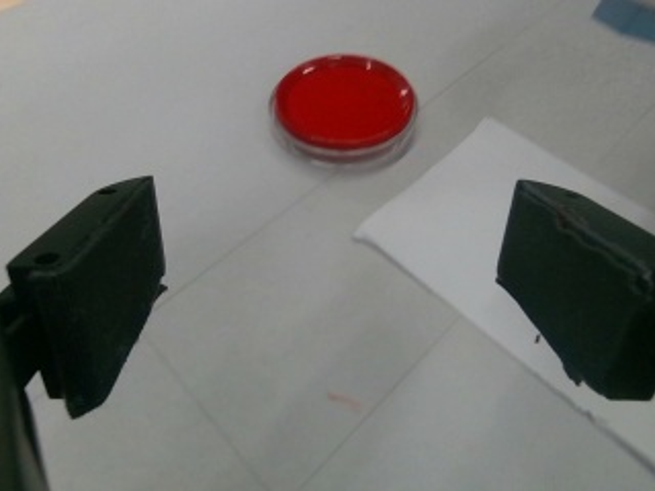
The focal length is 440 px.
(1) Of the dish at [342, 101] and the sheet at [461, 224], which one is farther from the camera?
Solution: the dish
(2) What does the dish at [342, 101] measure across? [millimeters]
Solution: 76 mm
